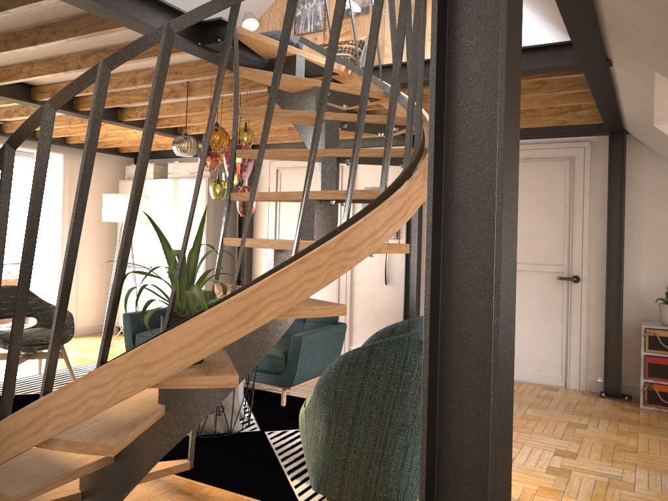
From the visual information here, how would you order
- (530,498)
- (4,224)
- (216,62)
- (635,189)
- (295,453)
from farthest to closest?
(635,189), (295,453), (216,62), (530,498), (4,224)

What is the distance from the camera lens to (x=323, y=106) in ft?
6.97

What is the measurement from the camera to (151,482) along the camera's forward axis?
3127 mm

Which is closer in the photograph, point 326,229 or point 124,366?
point 124,366

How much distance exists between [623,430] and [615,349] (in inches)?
42.7

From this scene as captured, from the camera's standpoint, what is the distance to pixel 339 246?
6.84 ft

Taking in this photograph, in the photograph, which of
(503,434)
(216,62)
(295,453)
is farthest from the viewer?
(295,453)

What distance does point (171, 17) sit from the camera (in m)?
2.98

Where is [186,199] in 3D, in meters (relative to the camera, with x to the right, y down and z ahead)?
(-1.79, -0.31, 7.00)

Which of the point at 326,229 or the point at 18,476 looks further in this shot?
the point at 326,229

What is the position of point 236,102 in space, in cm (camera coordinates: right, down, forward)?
(-51, -65, 303)

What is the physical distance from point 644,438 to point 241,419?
287 cm

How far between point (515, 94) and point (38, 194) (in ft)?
5.58

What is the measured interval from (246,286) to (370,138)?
181 inches

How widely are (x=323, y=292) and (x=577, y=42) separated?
4405mm

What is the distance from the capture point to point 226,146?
4331 millimetres

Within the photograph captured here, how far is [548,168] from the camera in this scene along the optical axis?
5.54m

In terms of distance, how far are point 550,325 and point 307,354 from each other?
245 cm

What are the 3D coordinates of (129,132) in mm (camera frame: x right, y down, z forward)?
(-2287, -1042, 6463)

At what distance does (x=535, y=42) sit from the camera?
427 cm

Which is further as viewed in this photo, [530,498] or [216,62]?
[216,62]

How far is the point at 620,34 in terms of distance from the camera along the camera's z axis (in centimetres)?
261

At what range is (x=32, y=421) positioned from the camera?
194cm
